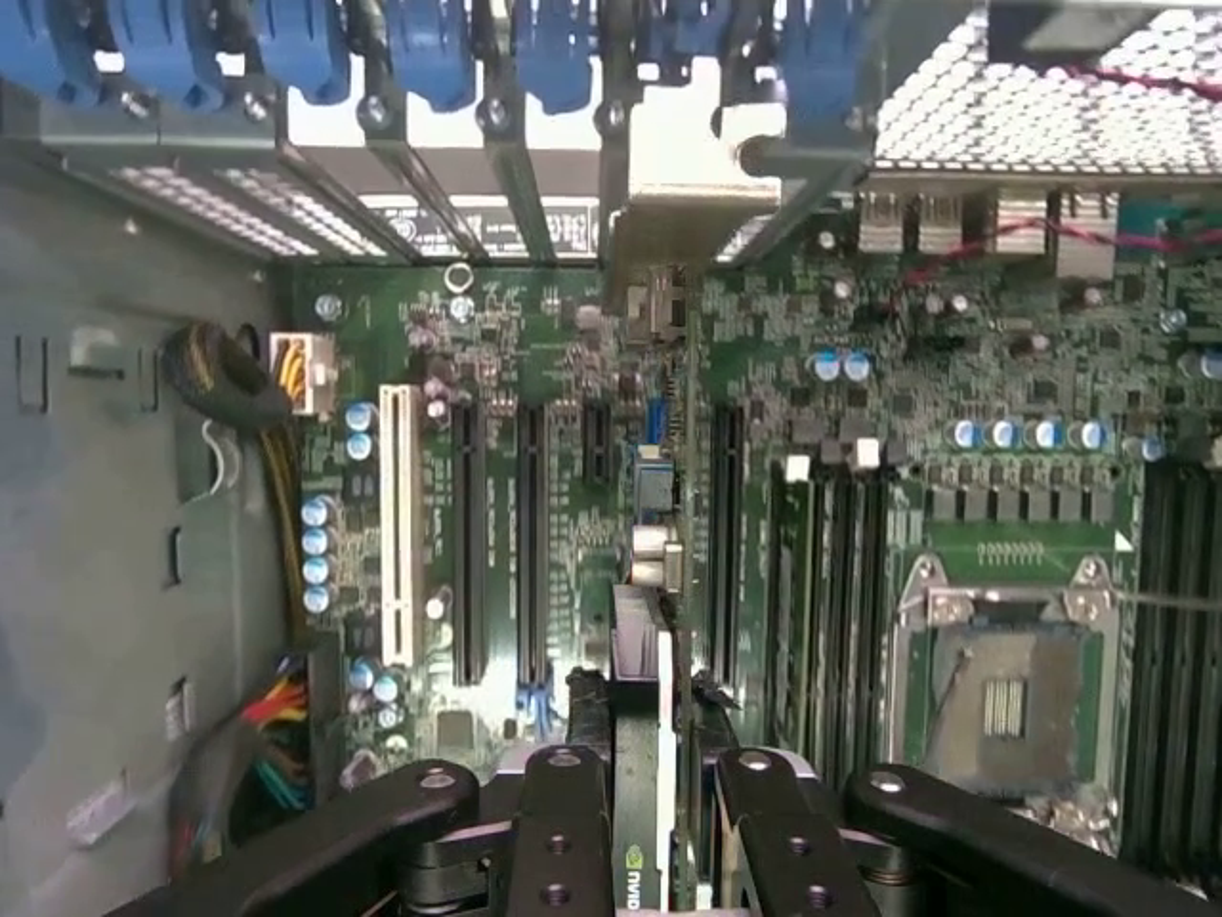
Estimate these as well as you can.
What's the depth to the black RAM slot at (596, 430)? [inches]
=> 9.1
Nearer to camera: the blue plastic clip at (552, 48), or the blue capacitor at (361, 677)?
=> blue plastic clip
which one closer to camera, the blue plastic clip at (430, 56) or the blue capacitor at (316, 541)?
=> blue plastic clip
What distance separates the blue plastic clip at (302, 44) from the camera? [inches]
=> 4.5
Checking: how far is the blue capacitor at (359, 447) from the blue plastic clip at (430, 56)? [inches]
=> 5.5
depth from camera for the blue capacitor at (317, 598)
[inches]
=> 9.2
